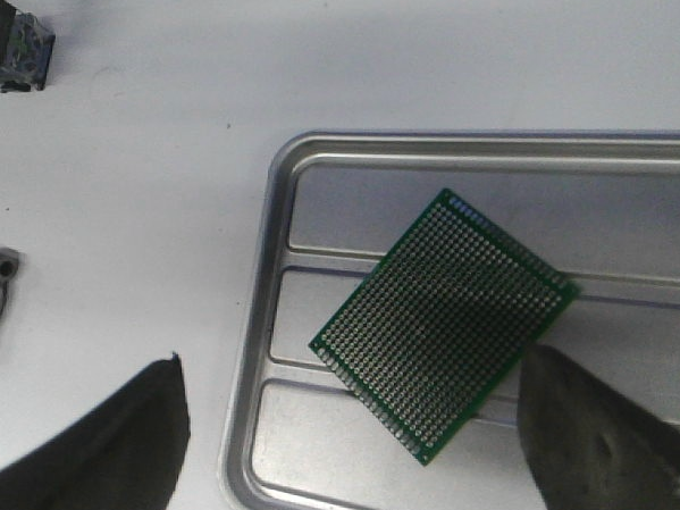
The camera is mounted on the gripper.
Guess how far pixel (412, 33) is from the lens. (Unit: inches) around 9.3in
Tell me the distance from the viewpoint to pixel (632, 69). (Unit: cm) around 20.5cm
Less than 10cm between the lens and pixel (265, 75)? no
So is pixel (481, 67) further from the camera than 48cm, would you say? no
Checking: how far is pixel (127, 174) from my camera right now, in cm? around 26.5cm
